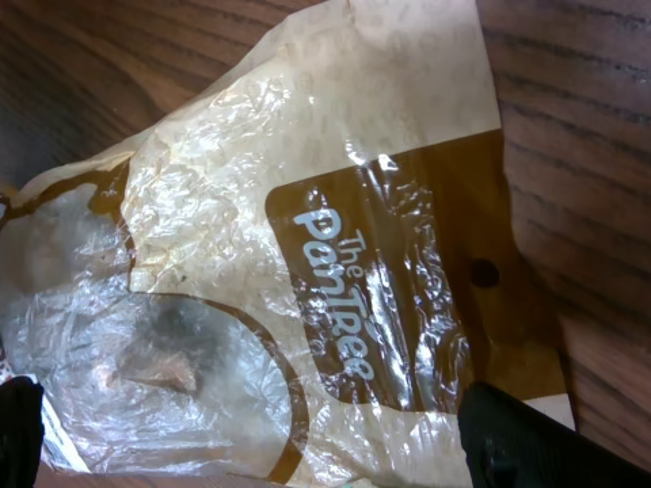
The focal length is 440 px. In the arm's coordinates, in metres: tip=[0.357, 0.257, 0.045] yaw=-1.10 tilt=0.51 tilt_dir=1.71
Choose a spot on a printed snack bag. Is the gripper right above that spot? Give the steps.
Printed snack bag: at (255, 282)
Spot straight below the gripper: (326, 328)
Error right in the image ≈ -0.022 m
Error up in the image ≈ 0.011 m
Image right, in the arm's axes = (cos(yaw), sin(yaw)) = (cos(-1.10), sin(-1.10)) = (0.454, -0.891)
Image up, in the arm's axes = (-sin(yaw), cos(yaw)) = (0.891, 0.454)
Move = error right * image right + error up * image up = -0.022 * (0.454, -0.891) + 0.011 * (0.891, 0.454) = (0.000, 0.025) m
Target = tip + move = (0.357, 0.257) + (0.000, 0.025) = (0.357, 0.282) m
Length of the move = sqrt(0.000^2 + 0.025^2) = 0.025 m
Lined up (within 0.02 m)? 0.025 >= 0.02, so no
